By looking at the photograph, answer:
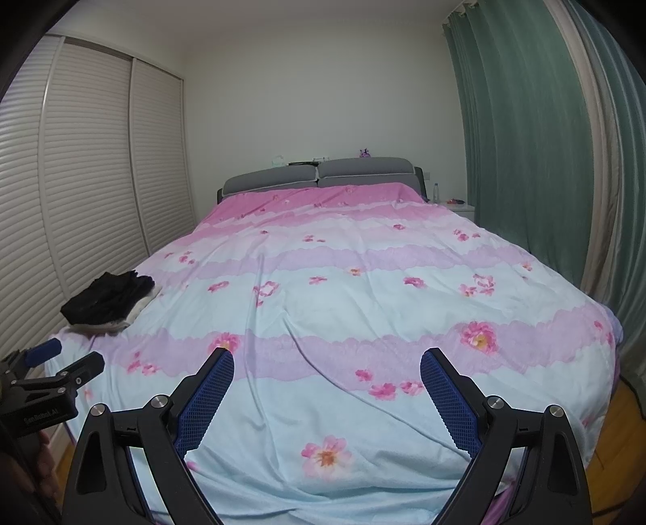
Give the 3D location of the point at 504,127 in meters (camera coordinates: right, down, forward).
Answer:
(1.414, -1.188, 1.327)

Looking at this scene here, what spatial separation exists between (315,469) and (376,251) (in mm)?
668

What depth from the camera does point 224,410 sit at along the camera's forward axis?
32.3cm

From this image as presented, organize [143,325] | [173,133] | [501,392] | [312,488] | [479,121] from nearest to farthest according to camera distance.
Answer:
1. [312,488]
2. [501,392]
3. [143,325]
4. [479,121]
5. [173,133]

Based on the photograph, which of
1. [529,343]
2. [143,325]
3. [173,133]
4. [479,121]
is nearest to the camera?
[529,343]

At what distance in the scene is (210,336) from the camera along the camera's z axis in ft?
1.672

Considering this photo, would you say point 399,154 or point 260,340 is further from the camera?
point 399,154

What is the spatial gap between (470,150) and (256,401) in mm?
2653

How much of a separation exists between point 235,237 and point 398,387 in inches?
37.57

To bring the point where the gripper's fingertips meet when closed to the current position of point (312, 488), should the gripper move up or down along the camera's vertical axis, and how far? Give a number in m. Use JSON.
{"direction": "down", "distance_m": 0.208}

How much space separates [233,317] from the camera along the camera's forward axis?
1.836ft

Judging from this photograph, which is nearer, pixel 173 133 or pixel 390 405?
pixel 390 405

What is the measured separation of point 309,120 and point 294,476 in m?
2.625

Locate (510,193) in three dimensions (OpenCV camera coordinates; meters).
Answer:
(1.463, -0.666, 1.505)

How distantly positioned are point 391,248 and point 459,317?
391 millimetres

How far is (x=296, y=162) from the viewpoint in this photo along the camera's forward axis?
87.69 inches

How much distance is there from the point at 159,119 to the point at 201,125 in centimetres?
56.4

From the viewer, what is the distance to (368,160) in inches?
83.12

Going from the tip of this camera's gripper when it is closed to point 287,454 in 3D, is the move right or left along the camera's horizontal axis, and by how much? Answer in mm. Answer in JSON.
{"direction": "left", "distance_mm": 50}

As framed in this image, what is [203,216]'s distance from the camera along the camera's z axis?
8.195 feet

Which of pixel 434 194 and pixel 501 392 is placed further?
pixel 434 194

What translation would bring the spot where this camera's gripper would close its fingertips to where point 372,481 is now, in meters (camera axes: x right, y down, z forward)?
(0.051, 0.194, 0.077)

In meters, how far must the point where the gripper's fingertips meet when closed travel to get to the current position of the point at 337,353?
0.332

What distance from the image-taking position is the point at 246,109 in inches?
81.11

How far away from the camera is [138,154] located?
142.0 cm

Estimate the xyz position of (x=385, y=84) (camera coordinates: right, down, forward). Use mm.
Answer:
(595, -1948, 1911)

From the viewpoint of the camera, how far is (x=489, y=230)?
186.5cm
